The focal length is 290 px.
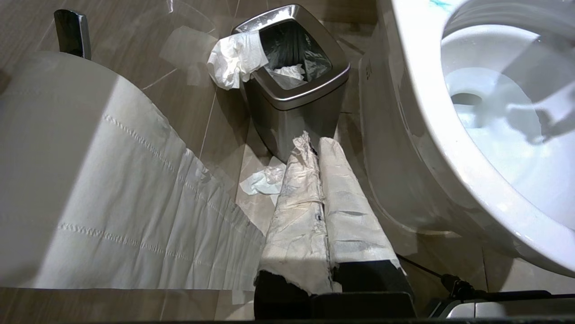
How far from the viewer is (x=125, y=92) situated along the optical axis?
144mm

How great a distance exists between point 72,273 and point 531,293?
22.26 inches

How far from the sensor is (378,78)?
0.656 meters

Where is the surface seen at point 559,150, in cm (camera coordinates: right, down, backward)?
(45.5, -2.6, -48.7)

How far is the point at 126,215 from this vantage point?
0.491 feet

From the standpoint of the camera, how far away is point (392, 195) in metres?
0.669

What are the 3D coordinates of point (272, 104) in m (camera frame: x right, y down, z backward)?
(-0.028, -0.111, -0.530)

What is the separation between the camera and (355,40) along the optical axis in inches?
37.76

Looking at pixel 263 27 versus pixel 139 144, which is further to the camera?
pixel 263 27

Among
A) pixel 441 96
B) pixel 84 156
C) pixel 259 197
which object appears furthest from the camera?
pixel 259 197

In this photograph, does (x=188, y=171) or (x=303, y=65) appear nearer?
(x=188, y=171)

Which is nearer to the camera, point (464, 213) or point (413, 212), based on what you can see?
point (464, 213)

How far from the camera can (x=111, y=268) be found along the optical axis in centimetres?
14.0

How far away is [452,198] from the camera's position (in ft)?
1.148

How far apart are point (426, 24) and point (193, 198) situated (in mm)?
400

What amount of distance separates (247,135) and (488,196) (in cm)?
61.4

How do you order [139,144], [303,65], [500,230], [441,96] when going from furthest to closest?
[303,65] > [441,96] > [500,230] > [139,144]

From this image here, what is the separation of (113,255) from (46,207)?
0.129ft

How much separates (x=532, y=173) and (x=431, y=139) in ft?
0.950

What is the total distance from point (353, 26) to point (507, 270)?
2.721ft

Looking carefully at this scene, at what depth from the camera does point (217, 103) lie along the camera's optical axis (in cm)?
55.8

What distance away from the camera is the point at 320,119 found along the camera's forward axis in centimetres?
60.7
